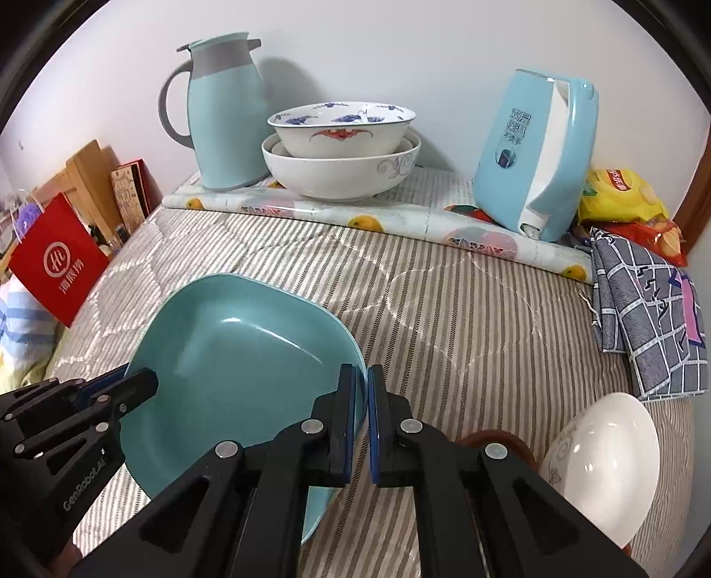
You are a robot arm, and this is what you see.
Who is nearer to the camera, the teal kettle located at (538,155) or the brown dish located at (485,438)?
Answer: the brown dish
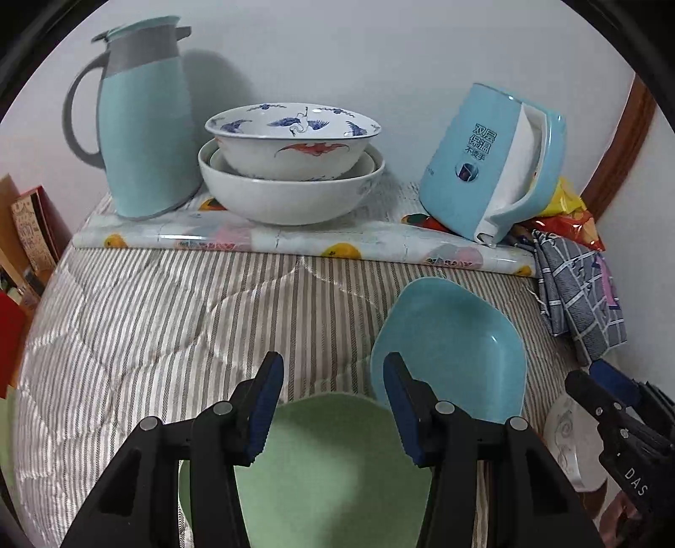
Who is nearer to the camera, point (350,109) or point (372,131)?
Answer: point (372,131)
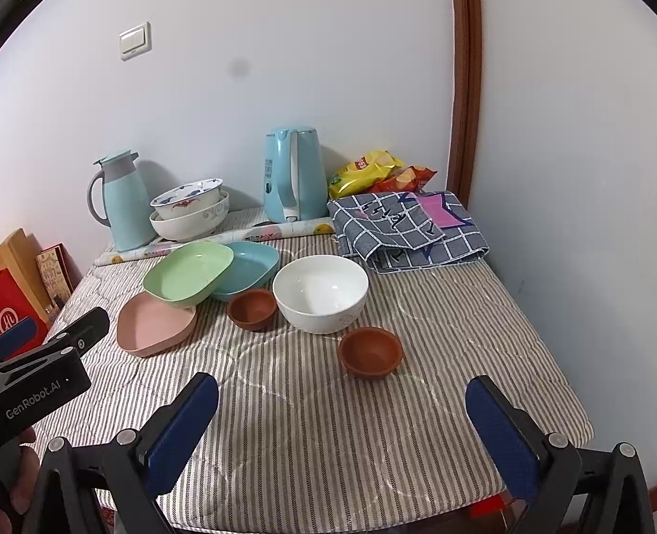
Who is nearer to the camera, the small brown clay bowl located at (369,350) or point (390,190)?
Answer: the small brown clay bowl located at (369,350)
